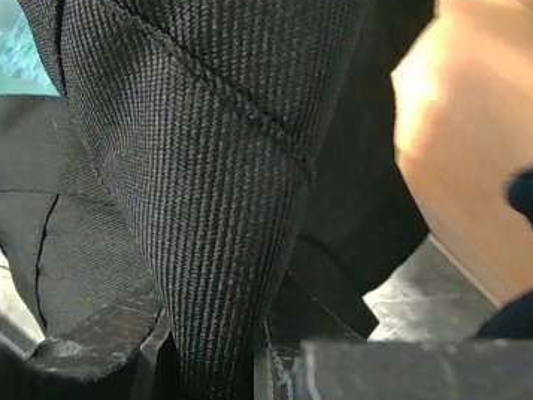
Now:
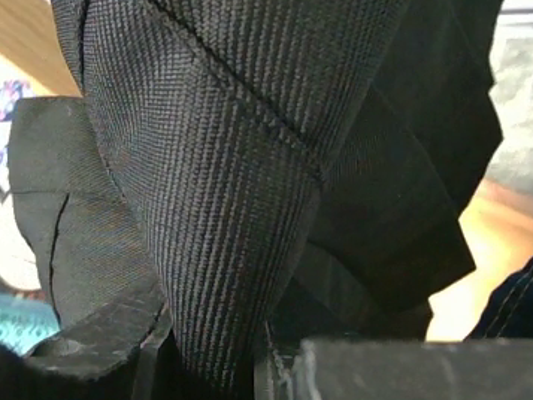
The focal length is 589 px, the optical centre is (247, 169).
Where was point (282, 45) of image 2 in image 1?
moved
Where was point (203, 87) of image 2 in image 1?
moved
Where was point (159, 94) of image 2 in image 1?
moved
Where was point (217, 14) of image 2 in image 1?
moved
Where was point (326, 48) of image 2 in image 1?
moved
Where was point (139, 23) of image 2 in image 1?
moved
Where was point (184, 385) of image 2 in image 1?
on the gripper
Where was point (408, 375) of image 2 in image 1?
on the gripper
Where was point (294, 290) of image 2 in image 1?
on the gripper
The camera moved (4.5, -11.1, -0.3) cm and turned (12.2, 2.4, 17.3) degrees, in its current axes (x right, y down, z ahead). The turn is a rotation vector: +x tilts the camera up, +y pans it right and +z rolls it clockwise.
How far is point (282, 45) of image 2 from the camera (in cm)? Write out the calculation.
In image 1: it moved, so can't triangulate
Estimated depth ≈ 8.2 cm
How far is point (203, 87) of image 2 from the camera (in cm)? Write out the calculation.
In image 1: it moved, so can't triangulate
Estimated depth ≈ 8.3 cm
